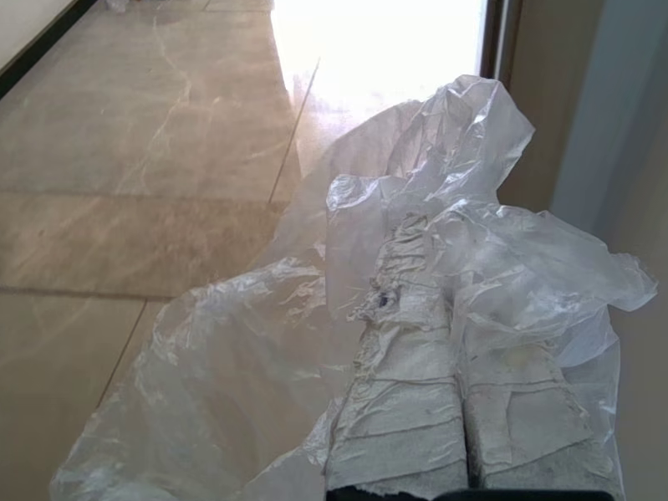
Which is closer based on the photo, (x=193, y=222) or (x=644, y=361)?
(x=644, y=361)

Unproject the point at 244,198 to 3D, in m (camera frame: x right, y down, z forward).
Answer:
(-0.176, -0.103, 1.105)

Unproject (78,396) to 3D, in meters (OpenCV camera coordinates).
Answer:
(-0.380, 0.219, 0.843)

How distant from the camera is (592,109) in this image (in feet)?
1.813

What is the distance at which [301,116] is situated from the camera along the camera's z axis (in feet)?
4.193

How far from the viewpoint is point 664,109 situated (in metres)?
0.466

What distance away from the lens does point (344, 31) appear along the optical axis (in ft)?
5.054

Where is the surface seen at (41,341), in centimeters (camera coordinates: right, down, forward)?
(-46.9, 14.8, 91.9)

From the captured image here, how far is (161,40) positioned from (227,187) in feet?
2.312

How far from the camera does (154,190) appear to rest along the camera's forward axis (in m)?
1.148

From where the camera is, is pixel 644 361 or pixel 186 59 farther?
pixel 186 59

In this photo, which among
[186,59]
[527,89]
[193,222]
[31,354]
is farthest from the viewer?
[186,59]

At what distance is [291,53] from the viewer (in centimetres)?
148.2

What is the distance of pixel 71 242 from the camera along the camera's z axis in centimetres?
106.7

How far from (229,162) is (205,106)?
23.5 cm

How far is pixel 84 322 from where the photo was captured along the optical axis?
93.6 centimetres

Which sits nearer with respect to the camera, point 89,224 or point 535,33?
point 535,33

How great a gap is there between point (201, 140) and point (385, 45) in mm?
578

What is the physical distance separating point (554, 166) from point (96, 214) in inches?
34.70

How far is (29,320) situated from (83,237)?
0.190 m

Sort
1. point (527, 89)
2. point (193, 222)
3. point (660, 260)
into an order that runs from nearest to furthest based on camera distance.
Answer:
1. point (660, 260)
2. point (527, 89)
3. point (193, 222)

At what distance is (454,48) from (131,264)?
980 millimetres

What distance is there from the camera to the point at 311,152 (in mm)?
1217
